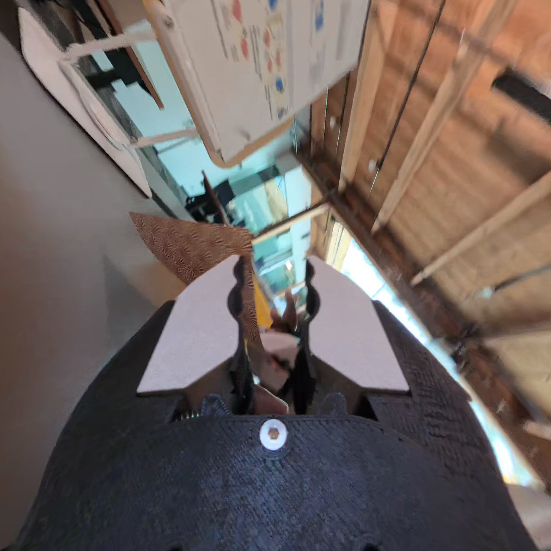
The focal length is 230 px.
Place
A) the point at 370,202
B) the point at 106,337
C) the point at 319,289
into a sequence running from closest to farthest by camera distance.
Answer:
the point at 319,289
the point at 106,337
the point at 370,202

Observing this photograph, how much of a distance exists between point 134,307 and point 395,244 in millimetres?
5081

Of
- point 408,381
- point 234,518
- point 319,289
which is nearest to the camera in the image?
point 234,518

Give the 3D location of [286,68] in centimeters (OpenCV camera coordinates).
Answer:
(2.2, -40.0, 44.6)

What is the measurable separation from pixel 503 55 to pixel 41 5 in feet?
10.58

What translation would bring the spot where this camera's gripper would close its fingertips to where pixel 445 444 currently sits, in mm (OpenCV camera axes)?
(38, 47, -92)

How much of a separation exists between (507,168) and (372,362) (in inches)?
132.25

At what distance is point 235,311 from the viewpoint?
99 millimetres

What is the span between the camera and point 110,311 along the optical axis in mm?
196

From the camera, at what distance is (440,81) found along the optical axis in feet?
8.17

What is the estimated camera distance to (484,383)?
356.3 centimetres

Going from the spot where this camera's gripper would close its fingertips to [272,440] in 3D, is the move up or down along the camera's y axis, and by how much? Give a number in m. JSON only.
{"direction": "down", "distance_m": 0.047}

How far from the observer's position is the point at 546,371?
290.1 centimetres

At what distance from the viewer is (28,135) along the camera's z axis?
0.20 m

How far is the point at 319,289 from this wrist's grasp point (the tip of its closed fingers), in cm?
5.1

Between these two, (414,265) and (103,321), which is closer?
(103,321)

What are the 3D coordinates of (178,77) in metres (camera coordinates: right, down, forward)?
(-0.143, -0.292, 0.340)

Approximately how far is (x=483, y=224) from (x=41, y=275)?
3449mm

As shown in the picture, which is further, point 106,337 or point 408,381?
point 106,337

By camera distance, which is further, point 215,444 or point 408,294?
point 408,294

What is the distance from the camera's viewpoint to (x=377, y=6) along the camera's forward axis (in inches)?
96.54

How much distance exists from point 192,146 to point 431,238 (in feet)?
15.67

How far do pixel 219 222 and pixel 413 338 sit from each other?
108.49 inches

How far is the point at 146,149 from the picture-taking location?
3924 mm

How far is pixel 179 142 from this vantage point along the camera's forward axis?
4.58 m

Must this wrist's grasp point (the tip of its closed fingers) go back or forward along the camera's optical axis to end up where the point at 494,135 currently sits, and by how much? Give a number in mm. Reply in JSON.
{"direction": "forward", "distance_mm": 2118}

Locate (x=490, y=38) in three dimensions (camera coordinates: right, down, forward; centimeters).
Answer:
(177.4, -195.6, 190.9)
